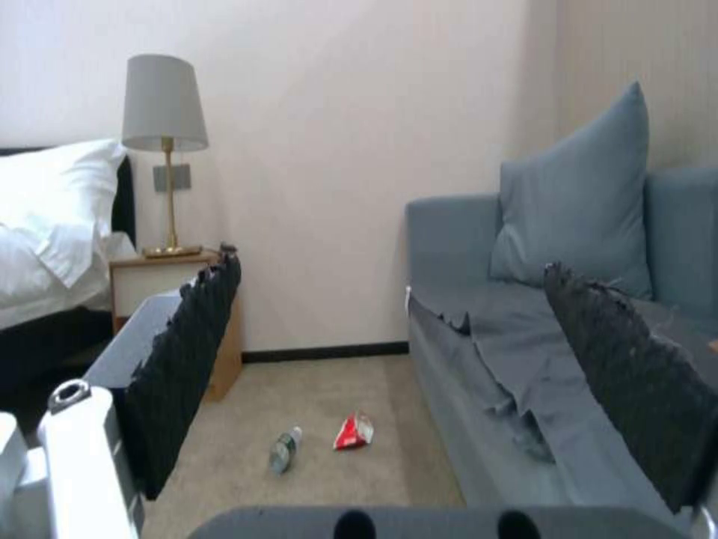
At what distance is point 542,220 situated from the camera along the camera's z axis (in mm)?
1337

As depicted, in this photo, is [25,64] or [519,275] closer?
[519,275]

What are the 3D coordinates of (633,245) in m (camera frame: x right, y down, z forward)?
(0.813, -0.058, 1.074)

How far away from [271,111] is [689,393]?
6.142 ft

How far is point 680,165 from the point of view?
1.084 m

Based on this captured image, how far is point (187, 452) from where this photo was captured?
3.700ft

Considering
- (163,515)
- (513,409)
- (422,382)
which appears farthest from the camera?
(422,382)

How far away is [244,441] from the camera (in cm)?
117.4

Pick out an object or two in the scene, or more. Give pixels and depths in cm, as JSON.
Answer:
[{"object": "bottle", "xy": [283, 448], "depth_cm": 101.2}]

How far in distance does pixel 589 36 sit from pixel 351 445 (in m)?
1.542

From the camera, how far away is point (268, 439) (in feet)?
3.862

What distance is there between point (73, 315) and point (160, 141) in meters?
0.584

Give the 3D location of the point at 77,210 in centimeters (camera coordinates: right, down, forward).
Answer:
(-115.2, -18.5, 146.7)

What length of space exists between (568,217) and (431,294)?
1.658ft

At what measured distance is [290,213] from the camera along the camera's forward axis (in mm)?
1812

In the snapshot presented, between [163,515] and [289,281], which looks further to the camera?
[289,281]

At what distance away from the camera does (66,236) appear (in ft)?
3.905

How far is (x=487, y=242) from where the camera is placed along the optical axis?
1.649 metres
